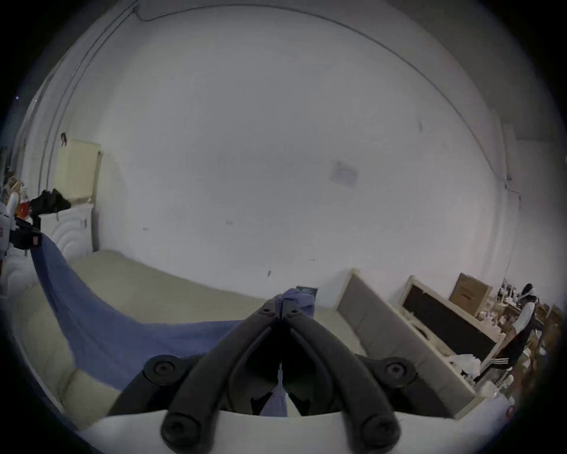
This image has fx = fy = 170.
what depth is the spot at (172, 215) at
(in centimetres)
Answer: 98.5 cm
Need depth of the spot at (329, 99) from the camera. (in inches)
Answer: 37.8 in
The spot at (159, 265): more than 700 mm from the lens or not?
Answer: yes
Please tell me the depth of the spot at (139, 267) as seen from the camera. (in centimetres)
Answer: 92.9 cm
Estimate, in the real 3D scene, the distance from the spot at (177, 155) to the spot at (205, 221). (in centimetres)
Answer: 49.4 cm
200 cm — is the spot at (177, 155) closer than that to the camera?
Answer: yes
